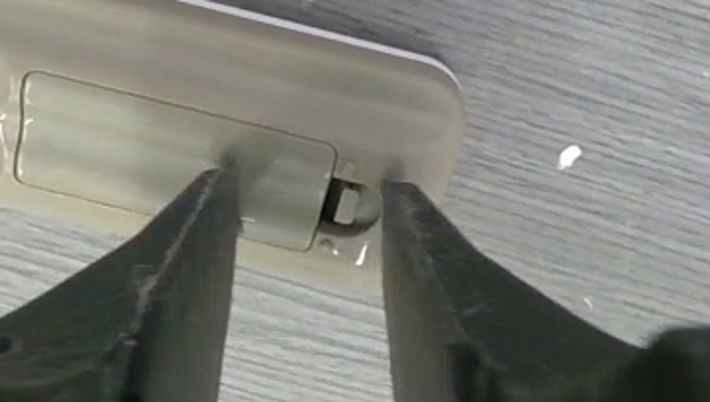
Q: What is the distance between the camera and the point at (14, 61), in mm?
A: 143 mm
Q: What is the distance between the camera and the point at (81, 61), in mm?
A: 144 mm
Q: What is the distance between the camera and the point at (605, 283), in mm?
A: 189 mm
